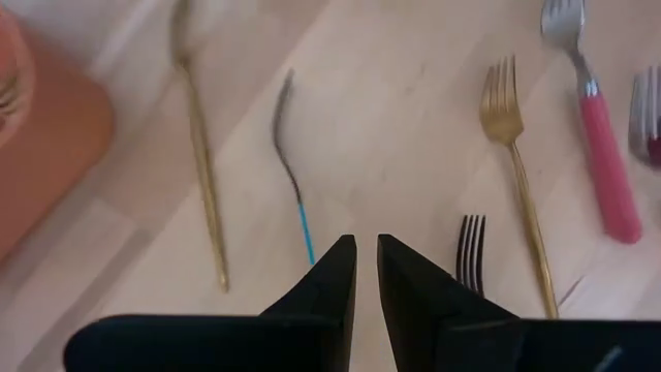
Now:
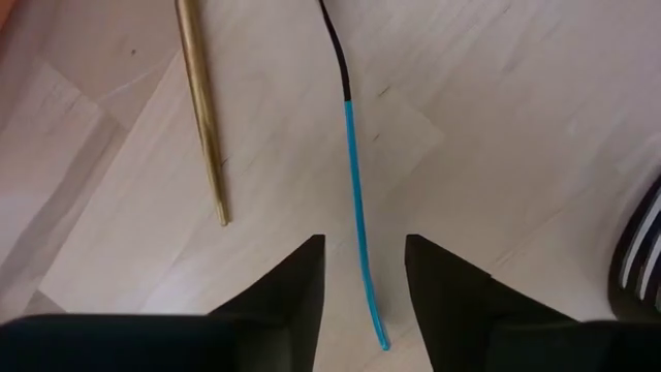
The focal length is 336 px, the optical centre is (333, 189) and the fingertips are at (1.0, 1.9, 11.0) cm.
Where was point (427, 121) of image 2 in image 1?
[347, 209]
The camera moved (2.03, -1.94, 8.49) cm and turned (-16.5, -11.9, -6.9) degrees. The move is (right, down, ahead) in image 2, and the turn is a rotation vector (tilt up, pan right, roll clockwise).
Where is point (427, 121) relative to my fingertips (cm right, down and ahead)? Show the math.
Match in image 1: (347, 209)
Lens distortion: small
With the camera's turn undone = (347, 209) rotated by (16.5, 11.9, 6.9) degrees = (424, 116)
Parallax in y = 116 - 121 = -5 px, too small to triangulate
Estimated depth ≈ 11.7 cm
Right of the camera = (x - centre x) * depth / focal length = (427 - 333) * 11.7 / 336 = 3.3 cm
Down from the camera = (y - centre y) * depth / focal length = (121 - 189) * 11.7 / 336 = -2.4 cm
From the fingertips = (right, down, depth) - fingertips = (3.3, -2.4, 11.7) - (1.0, 1.9, 11.0) = (2.3, -4.3, 0.7) cm
If I closed now, would that point be between the fingertips? no
